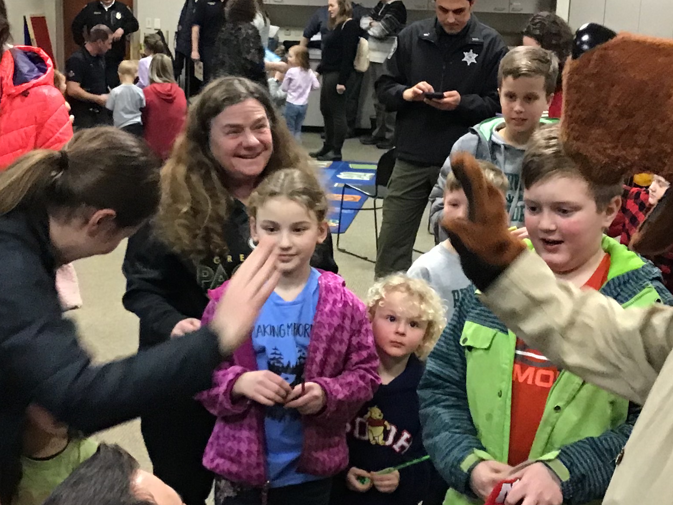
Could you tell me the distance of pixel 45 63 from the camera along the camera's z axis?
10.7ft

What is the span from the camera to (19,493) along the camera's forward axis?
2.14 metres

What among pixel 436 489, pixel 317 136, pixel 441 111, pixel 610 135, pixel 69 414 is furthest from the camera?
pixel 317 136

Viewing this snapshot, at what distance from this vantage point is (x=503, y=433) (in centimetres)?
194

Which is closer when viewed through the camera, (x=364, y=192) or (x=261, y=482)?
(x=261, y=482)

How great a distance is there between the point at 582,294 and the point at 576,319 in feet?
0.13

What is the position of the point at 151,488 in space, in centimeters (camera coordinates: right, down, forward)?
(-23, 30, 131)

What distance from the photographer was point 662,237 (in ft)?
3.97

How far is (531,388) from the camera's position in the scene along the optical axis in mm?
1930

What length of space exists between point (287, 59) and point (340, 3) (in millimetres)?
847

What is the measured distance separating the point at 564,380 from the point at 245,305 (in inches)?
25.7

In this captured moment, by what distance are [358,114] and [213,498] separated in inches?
388

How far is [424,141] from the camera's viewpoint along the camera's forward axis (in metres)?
4.61

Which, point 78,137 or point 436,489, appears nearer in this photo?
point 78,137

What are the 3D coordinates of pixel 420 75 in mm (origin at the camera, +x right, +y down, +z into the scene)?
(373, -789, 4732)

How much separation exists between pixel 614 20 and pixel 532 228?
38.9ft

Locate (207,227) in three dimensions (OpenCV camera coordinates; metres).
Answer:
(-0.30, -0.06, 2.44)

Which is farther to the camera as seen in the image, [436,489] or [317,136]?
[317,136]

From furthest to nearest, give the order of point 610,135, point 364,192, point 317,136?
1. point 317,136
2. point 364,192
3. point 610,135

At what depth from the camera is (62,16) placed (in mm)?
14631

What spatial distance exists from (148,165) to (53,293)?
26cm

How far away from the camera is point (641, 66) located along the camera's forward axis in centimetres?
116

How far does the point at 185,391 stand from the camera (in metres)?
1.53
